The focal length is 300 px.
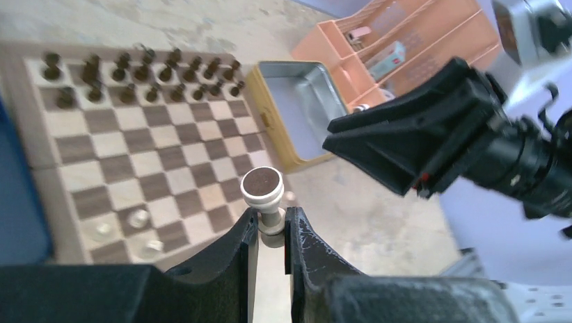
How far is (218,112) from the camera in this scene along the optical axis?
0.430 meters

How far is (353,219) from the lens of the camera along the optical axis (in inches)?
21.69

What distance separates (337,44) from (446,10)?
0.998 ft

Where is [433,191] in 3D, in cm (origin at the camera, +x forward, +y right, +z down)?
(23.5, 11.8, 2.4)

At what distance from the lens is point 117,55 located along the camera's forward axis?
1.221 feet

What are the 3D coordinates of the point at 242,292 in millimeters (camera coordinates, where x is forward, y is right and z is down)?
(78, -11, 34)

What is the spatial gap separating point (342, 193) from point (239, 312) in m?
0.499

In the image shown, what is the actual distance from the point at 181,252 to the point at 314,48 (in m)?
0.452

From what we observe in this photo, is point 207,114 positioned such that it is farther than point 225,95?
No

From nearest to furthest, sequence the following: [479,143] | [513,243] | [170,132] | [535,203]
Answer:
[479,143] < [535,203] < [170,132] < [513,243]

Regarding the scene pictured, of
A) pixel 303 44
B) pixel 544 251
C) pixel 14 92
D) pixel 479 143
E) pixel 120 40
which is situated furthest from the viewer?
pixel 544 251

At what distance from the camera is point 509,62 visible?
0.200 metres

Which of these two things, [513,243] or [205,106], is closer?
[205,106]

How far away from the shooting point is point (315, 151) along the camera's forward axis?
0.559 meters

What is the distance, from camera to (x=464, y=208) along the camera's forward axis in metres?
0.769

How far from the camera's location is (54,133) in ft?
0.984

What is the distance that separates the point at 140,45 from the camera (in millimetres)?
425

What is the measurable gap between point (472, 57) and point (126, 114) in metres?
0.730

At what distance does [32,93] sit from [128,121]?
88mm

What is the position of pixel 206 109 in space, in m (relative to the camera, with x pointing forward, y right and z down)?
(0.420, -0.111, -0.073)

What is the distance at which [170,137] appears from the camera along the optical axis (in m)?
0.371

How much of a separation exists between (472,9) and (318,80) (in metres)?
0.403

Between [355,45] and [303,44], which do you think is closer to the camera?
[303,44]
